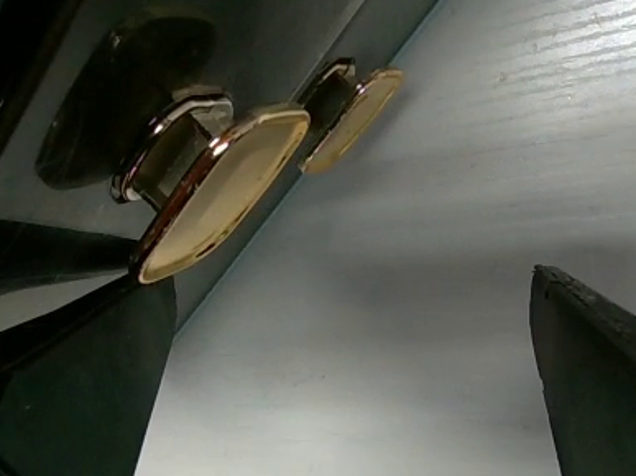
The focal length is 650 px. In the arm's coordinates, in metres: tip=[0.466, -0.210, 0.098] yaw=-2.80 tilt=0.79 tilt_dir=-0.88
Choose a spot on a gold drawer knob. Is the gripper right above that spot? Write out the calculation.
Gold drawer knob: at (224, 187)
Where the gripper would land: (436, 221)
Error right in the image ≈ -0.007 m
Error up in the image ≈ 0.026 m
Image right, in the arm's axes = (cos(yaw), sin(yaw)) = (cos(-2.80), sin(-2.80)) = (-0.942, -0.335)
Image up, in the arm's axes = (-sin(yaw), cos(yaw)) = (0.335, -0.942)
Move = error right × image right + error up × image up = -0.007 × (-0.942, -0.335) + 0.026 × (0.335, -0.942) = (0.015, -0.022) m
Goal = tip + move = (0.466, -0.210) + (0.015, -0.022) = (0.481, -0.232) m
Distance to move = √(0.015² + (-0.022)²) = 0.027 m
Lined up (within 0.02 m)? 0.027 ≥ 0.02, so no
